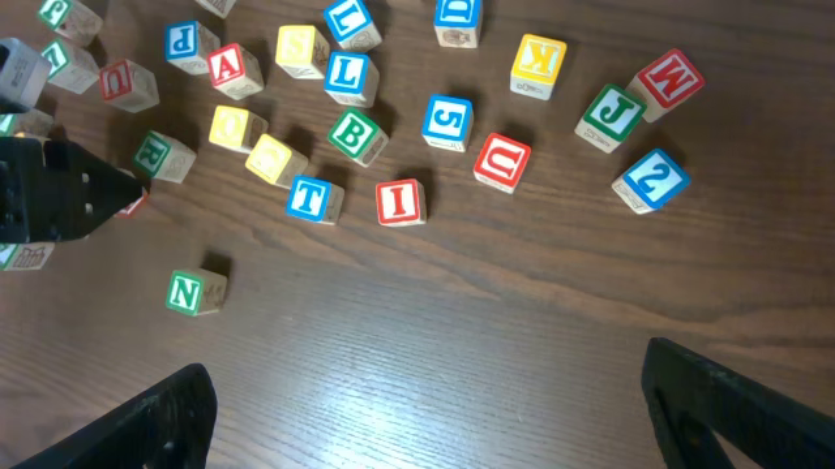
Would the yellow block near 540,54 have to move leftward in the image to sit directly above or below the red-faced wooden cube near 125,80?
Yes

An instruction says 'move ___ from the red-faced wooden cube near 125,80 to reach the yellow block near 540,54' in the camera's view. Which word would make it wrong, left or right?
Left

